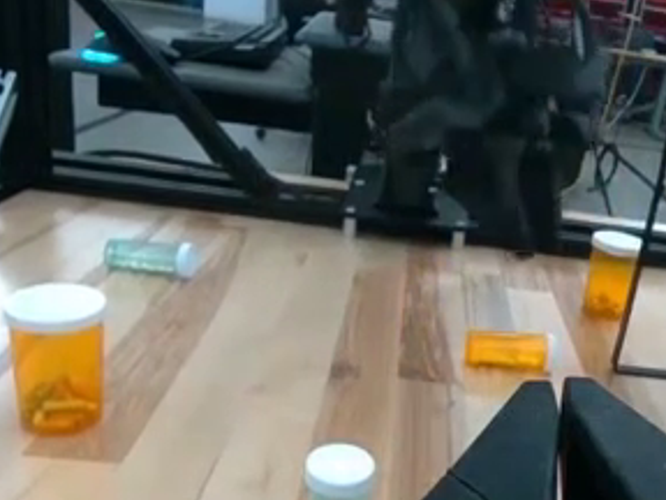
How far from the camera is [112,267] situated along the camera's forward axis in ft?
2.035

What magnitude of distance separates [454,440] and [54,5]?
56.0cm

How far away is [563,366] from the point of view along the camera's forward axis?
1.688ft

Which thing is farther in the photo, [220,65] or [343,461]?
[220,65]

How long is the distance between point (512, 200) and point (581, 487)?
1.348 feet

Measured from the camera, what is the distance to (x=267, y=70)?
1260 millimetres

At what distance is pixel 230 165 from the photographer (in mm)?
759

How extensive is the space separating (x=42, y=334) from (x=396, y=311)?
0.273m

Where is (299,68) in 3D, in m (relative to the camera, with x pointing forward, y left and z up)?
(1.293, 0.049, 0.302)

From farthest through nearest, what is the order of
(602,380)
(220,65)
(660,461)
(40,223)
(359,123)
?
(220,65) > (359,123) > (40,223) > (602,380) > (660,461)

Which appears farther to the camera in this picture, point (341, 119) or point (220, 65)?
point (220, 65)

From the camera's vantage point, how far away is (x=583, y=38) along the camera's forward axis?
45.8cm

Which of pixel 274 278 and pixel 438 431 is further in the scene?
pixel 274 278

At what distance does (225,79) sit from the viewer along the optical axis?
1153mm

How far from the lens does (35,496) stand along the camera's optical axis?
1.193 ft

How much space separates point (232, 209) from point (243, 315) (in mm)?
234

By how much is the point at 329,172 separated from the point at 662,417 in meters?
0.781

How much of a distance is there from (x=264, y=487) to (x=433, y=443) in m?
0.099

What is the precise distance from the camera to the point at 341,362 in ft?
1.648

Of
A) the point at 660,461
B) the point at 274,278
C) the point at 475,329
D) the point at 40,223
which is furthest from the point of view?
the point at 40,223

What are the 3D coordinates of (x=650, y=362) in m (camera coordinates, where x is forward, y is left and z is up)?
(0.531, -0.241, -0.085)

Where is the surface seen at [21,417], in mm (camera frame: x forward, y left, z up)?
(414, 155, -86)

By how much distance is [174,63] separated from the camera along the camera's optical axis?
3.929 ft
